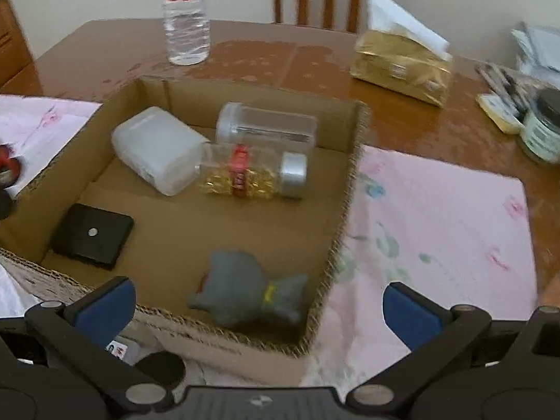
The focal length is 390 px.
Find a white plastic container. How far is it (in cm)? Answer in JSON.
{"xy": [157, 148], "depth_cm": 33.7}
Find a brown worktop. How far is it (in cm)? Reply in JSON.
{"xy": [273, 56], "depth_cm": 55.7}
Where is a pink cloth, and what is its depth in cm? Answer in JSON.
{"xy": [438, 211], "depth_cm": 34.5}
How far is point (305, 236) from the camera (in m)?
0.32
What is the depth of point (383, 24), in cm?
45.6
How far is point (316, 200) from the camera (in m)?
0.34
